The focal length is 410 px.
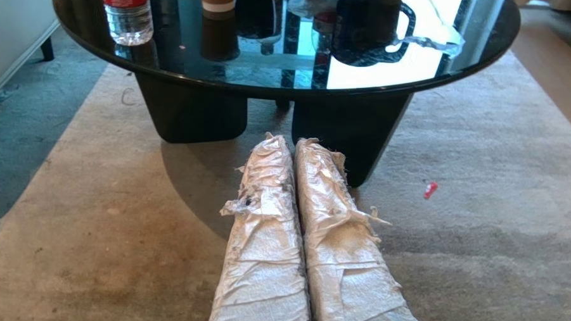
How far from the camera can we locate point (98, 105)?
3.946 ft

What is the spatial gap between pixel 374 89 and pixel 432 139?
685 millimetres

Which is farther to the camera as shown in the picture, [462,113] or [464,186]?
[462,113]

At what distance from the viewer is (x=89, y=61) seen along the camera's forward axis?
4.544 feet

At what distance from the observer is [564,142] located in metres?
1.220

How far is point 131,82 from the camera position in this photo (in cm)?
129.8

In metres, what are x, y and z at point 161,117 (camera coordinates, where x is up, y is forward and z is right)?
(0.109, 1.026, -0.318)

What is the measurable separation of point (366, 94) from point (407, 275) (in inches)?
17.38

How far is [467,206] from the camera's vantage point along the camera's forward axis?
999mm

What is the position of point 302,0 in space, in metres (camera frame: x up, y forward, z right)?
(0.301, 0.785, 0.031)

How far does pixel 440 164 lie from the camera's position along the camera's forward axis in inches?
43.53

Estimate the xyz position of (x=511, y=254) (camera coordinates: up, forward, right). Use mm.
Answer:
(-202, 900, 484)

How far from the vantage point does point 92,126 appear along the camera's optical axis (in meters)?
1.123

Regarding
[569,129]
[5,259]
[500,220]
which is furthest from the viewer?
[569,129]

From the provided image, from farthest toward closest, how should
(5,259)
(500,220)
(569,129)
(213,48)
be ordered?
1. (569,129)
2. (500,220)
3. (5,259)
4. (213,48)

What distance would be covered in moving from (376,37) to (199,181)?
1.761 feet

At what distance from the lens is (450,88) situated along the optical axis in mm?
1398

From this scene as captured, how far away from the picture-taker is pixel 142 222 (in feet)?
2.908

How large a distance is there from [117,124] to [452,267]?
930mm

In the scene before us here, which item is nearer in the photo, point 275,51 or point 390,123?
point 275,51

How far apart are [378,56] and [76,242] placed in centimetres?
70.1

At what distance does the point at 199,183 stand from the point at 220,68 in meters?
0.469

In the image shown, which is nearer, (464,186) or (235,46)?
(235,46)
